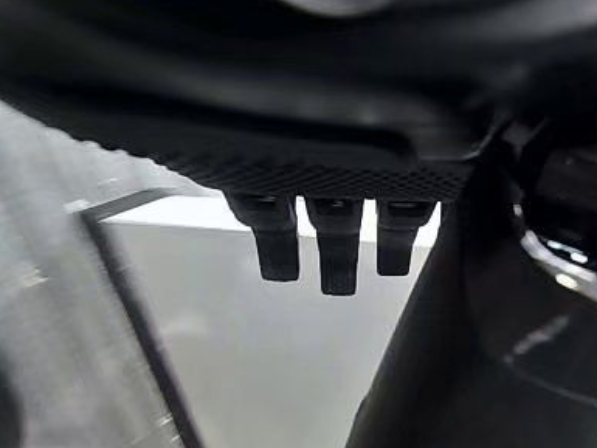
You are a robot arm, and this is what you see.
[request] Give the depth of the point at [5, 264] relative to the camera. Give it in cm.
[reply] The camera is 77.9 centimetres from the point at [5, 264].
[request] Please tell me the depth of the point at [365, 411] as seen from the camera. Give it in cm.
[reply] 8.5 centimetres or so.
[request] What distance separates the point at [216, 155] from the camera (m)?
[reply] About 0.073 metres from the camera.
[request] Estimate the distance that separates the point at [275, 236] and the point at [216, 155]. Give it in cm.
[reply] 9.4 centimetres
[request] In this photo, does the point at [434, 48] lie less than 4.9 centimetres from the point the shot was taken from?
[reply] No
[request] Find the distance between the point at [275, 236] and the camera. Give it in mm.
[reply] That's 166 millimetres.
